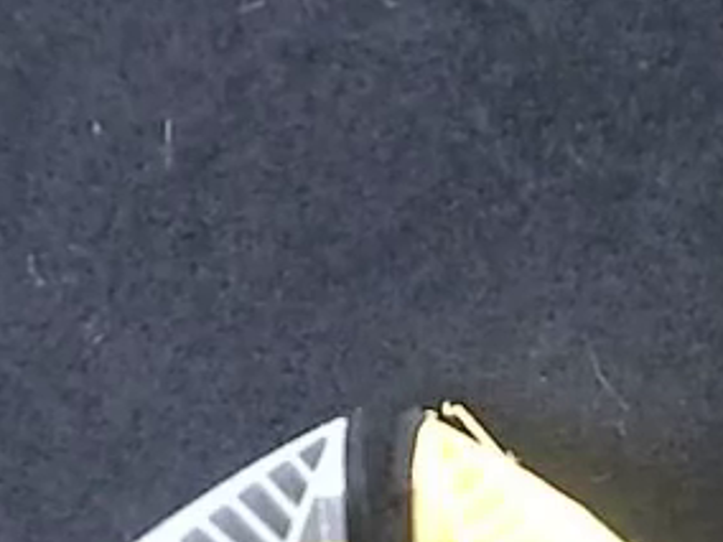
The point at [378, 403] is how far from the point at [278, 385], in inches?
0.5
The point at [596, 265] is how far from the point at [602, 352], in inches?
0.4
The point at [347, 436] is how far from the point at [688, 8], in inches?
2.5
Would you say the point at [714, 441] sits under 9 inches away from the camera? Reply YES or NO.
YES
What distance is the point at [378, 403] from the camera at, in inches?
5.3
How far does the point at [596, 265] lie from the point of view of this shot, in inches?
5.3
